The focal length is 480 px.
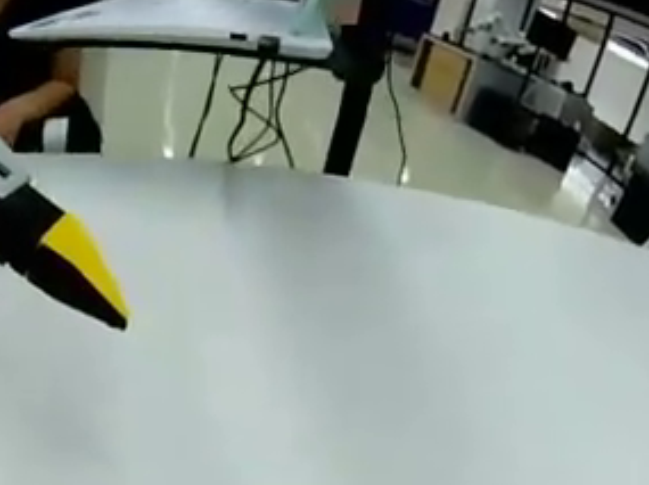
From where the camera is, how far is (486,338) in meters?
0.351

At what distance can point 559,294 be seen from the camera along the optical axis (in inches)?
18.21

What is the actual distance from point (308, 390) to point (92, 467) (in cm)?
12.2

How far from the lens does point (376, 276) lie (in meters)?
0.377

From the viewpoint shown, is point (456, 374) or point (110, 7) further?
point (110, 7)

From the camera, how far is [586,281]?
0.524 metres

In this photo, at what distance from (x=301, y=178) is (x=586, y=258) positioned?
0.396m

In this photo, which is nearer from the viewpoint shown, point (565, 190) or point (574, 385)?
point (574, 385)

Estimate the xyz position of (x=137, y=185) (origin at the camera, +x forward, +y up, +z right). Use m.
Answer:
(0.401, 0.054, -0.161)

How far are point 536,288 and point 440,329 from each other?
0.174 meters

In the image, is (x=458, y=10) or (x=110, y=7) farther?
(x=458, y=10)

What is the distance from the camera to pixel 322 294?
334 millimetres

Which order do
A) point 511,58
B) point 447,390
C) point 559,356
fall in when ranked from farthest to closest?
1. point 511,58
2. point 559,356
3. point 447,390

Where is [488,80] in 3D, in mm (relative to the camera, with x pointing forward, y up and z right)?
(4718, 1737, 1777)

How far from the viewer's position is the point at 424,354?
31.2cm

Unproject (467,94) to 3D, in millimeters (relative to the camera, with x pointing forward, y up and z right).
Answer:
(4813, 1589, 1557)

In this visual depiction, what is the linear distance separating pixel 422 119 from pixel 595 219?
1851 millimetres

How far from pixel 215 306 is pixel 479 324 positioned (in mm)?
206

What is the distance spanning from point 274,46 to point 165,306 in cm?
20.7

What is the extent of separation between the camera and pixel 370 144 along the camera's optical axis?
3.338 meters

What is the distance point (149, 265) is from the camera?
0.308 meters

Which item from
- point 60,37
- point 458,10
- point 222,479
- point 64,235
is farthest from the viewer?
point 458,10

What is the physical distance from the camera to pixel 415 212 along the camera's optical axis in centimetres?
50.9
